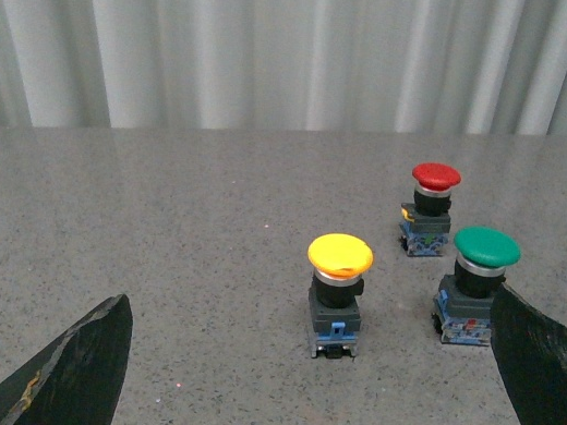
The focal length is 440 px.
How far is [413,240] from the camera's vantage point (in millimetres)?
380

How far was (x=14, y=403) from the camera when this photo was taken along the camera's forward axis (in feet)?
0.21

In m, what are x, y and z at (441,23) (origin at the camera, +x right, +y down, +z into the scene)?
(0.220, -0.264, 0.615)

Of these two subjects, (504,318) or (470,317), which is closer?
(504,318)

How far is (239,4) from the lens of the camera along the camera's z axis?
60.8cm

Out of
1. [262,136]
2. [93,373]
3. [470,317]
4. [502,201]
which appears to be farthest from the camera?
[262,136]

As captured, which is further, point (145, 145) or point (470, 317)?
point (145, 145)

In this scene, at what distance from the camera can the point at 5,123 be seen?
709mm

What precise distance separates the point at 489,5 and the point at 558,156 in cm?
23.3

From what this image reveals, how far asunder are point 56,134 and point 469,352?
632 millimetres

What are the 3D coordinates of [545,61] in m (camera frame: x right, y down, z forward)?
(0.381, -0.220, 0.647)

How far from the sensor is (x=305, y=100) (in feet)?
2.18

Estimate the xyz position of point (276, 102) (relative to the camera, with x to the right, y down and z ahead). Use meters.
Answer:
(-0.012, -0.170, 0.677)

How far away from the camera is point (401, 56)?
0.64m

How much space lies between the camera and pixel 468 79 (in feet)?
2.20

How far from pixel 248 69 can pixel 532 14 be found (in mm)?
412

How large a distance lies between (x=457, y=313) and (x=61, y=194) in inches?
16.40

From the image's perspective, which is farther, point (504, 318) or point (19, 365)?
point (19, 365)

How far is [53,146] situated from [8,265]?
301 millimetres

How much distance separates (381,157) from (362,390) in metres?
0.40

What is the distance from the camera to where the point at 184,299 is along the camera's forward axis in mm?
328

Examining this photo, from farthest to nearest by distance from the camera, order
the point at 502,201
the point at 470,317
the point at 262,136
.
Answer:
the point at 262,136
the point at 502,201
the point at 470,317

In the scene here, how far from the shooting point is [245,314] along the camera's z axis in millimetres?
316
